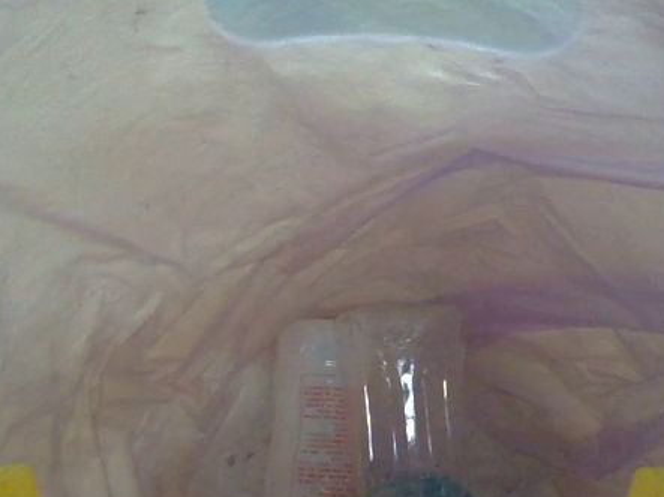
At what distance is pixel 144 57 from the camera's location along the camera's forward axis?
153 millimetres

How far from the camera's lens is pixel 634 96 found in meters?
0.147

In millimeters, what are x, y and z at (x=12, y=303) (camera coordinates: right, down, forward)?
(-101, 17, 183)

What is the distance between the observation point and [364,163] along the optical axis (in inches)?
8.44

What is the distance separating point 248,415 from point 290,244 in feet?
0.481

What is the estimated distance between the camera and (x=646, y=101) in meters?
0.146

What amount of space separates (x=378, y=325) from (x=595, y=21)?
0.657 ft

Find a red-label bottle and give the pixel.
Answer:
(312, 485)

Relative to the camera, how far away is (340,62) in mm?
170

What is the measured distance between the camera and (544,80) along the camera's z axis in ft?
0.522

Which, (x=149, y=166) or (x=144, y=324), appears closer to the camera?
(x=149, y=166)

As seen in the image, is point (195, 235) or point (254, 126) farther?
point (195, 235)

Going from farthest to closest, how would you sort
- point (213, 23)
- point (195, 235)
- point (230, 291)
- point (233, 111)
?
point (230, 291), point (195, 235), point (233, 111), point (213, 23)

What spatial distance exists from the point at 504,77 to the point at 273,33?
0.210 feet

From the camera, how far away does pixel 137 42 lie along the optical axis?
14.9cm

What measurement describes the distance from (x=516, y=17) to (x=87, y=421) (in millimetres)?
215

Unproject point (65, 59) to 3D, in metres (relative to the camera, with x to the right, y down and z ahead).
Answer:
(-0.065, -0.046, 0.143)

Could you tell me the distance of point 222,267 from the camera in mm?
256
